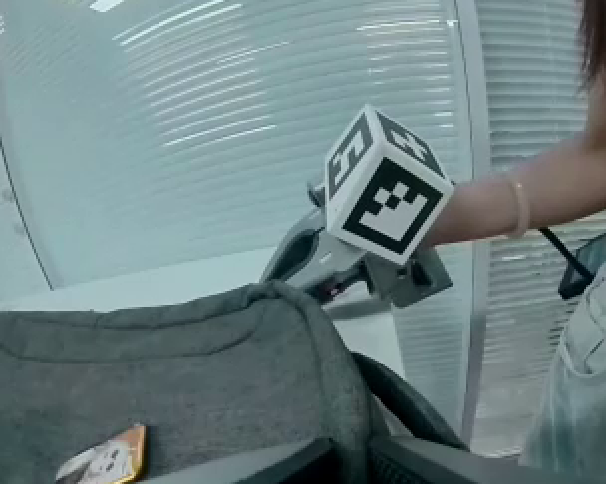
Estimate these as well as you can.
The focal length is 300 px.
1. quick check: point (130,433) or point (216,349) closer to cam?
Point (130,433).
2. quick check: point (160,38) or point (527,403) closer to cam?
Point (160,38).
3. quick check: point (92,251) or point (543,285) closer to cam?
Point (543,285).
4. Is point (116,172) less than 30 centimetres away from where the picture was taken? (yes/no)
No.
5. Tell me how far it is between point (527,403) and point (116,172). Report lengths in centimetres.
Approximately 125.6 centimetres.
